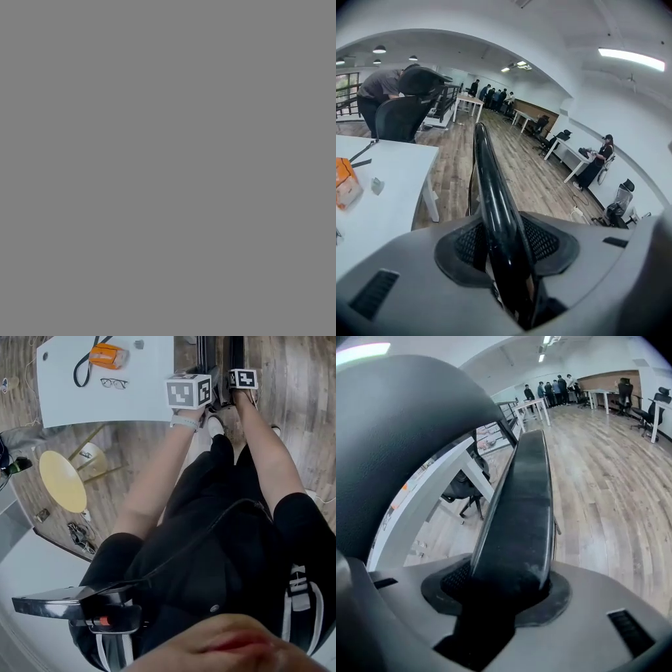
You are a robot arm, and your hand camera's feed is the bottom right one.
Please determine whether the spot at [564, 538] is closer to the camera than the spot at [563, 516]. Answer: yes
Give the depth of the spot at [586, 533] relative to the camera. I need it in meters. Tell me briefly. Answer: Depth: 0.599 metres.
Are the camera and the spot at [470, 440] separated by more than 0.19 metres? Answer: yes
